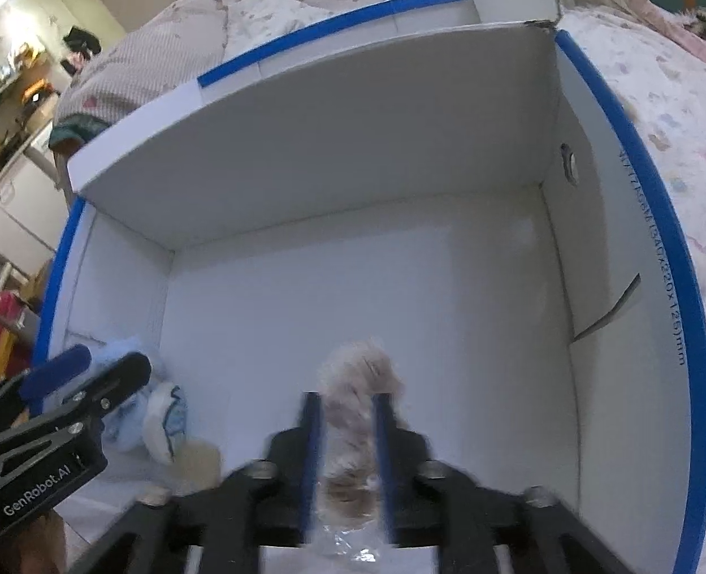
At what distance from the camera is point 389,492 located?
67mm

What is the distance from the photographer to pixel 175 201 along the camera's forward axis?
23.7 cm

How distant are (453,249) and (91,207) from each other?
28.0cm

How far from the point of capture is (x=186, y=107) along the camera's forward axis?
0.349 m

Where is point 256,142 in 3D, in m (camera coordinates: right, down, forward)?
(-0.056, -0.086, 0.188)

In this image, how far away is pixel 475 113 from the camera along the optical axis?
0.161 metres

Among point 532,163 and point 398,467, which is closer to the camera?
point 398,467

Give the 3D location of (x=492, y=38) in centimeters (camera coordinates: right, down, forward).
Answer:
(6.2, -11.4, 11.8)

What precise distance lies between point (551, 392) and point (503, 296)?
6.2 cm

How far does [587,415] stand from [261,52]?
1.498 ft

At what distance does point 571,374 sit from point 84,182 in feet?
1.226

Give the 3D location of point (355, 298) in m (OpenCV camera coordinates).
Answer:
(0.001, 0.007, 0.225)

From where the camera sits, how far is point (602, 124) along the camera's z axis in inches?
3.55

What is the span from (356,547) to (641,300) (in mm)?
186

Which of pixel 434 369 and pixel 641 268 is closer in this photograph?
pixel 641 268

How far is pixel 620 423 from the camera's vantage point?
101mm

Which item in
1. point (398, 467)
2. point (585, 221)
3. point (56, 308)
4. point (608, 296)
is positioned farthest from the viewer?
point (56, 308)

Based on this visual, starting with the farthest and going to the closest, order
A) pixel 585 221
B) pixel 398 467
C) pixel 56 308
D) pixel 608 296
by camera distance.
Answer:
pixel 56 308 → pixel 585 221 → pixel 608 296 → pixel 398 467

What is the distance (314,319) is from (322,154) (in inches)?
4.19

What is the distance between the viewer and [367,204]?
0.245m

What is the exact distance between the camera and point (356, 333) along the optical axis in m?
0.215

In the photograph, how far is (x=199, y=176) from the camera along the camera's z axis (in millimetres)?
212

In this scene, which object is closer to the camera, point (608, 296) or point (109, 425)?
point (608, 296)
